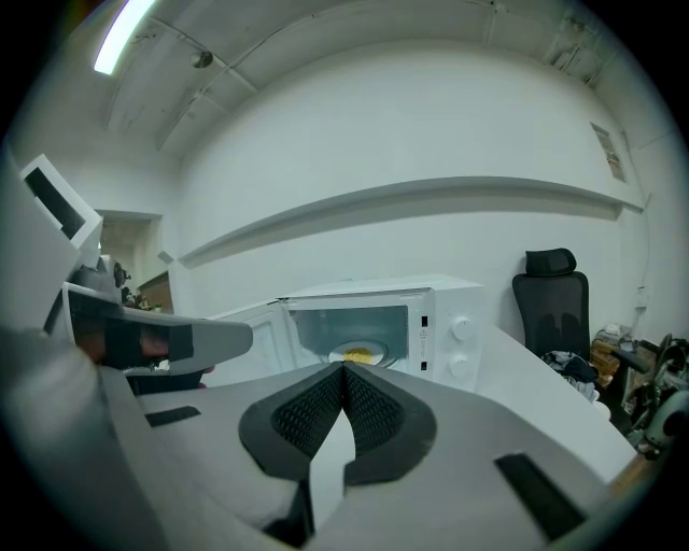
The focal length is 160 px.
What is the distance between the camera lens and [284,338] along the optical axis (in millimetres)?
371

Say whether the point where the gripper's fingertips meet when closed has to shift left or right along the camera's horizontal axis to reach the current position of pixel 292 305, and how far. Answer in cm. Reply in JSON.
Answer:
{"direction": "left", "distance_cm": 12.0}

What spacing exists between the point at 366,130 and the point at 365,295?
1.018 meters

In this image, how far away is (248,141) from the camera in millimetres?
1010

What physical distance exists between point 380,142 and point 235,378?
1163 millimetres

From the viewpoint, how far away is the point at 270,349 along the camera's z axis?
33.7cm

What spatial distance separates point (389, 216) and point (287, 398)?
0.990 metres

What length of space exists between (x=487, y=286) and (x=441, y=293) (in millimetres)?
850

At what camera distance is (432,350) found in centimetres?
27.7

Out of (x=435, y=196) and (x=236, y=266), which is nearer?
(x=435, y=196)

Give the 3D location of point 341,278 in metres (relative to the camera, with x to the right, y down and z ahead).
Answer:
(-0.024, -0.004, 1.033)

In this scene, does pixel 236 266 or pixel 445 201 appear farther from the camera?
pixel 236 266

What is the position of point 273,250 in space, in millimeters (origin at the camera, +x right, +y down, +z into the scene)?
(-545, -218, 1173)

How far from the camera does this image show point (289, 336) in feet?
1.260

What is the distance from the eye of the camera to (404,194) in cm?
86.3

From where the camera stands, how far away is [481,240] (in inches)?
30.19

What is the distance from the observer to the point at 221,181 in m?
1.131

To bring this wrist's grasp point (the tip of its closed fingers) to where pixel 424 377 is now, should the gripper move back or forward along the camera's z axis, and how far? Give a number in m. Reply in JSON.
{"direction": "forward", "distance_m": 0.196}

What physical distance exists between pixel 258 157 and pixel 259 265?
853mm

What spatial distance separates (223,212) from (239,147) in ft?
1.959

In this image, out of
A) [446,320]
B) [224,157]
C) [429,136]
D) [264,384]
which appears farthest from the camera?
[224,157]

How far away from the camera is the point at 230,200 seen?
1104 mm

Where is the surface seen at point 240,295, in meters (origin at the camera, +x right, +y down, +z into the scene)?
(-0.960, 0.152, 1.339)

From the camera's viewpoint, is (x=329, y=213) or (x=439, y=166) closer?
(x=439, y=166)

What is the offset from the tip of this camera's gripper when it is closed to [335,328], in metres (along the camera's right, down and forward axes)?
(-0.034, 0.148, 0.529)

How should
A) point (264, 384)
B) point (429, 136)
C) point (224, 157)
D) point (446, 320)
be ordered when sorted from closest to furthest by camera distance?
point (264, 384), point (446, 320), point (429, 136), point (224, 157)

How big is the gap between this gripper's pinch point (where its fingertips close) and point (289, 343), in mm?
325
